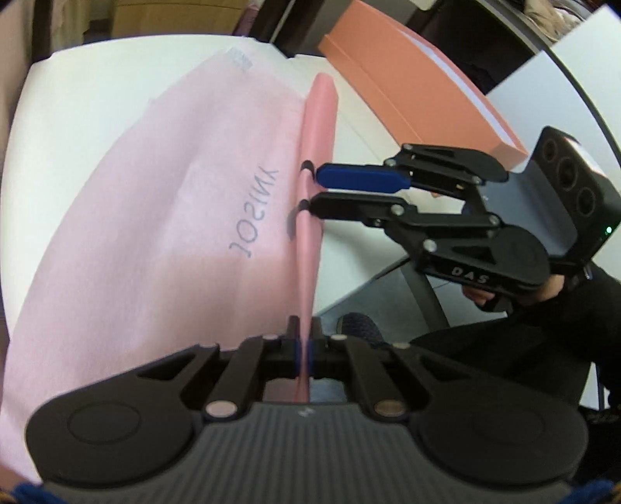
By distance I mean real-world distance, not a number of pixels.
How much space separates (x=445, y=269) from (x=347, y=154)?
210mm

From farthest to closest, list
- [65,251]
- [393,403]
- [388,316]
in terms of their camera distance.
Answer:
[388,316] → [65,251] → [393,403]

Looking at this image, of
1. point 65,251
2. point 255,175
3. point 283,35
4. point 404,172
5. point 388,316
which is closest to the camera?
point 65,251

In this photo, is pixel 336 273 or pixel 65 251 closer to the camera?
pixel 65 251

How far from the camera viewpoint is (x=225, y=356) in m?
0.091

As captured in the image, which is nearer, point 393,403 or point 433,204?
point 393,403

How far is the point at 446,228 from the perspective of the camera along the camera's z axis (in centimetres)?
14.9

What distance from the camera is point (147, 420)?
0.052m

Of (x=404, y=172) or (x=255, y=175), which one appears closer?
(x=404, y=172)

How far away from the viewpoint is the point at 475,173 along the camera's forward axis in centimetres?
18.1

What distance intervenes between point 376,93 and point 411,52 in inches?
3.38

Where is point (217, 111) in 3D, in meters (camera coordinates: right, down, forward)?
(-0.084, -0.139, 0.234)

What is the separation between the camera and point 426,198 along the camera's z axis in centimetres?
35.2

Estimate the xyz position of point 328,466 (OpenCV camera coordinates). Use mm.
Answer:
(4, 40, 45)

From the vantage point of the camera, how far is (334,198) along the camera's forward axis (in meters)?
0.173

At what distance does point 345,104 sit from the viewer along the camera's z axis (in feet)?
1.210

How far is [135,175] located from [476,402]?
0.221m

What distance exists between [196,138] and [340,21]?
0.365 metres

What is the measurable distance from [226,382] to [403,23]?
0.719m

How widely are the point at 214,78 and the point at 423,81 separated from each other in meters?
0.263

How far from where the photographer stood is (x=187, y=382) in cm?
6.8

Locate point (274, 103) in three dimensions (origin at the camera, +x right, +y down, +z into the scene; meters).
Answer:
(-0.036, -0.172, 0.282)

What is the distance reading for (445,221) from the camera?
151 millimetres
